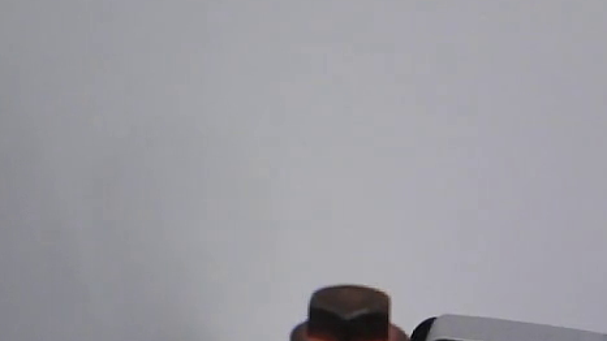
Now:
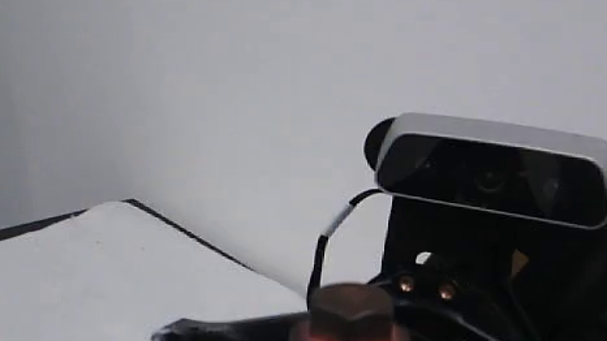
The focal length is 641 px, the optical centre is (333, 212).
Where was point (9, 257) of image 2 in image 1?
out of view
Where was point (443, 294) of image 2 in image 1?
out of view
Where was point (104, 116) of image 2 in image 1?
[171, 273]
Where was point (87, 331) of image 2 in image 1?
out of view
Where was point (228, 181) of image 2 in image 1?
hidden
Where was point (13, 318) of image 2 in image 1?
out of view
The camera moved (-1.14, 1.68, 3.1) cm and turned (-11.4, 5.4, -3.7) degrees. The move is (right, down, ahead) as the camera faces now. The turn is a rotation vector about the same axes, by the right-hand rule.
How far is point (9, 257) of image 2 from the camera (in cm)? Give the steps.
In image 1: out of view, so can't triangulate
Depth ≈ 65.6 cm
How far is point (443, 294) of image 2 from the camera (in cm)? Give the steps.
In image 1: out of view, so can't triangulate
Depth ≈ 18.8 cm
